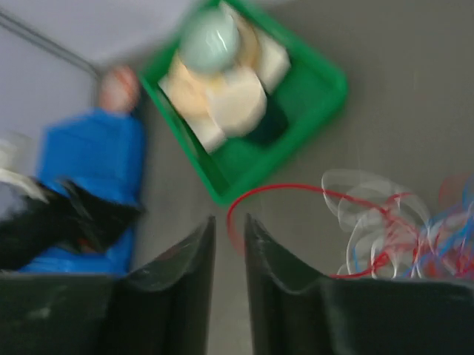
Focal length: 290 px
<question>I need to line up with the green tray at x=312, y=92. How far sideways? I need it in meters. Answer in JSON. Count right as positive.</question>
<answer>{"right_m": 0.125}</answer>
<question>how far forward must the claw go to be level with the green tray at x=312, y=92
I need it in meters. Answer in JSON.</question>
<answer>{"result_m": 0.322}</answer>
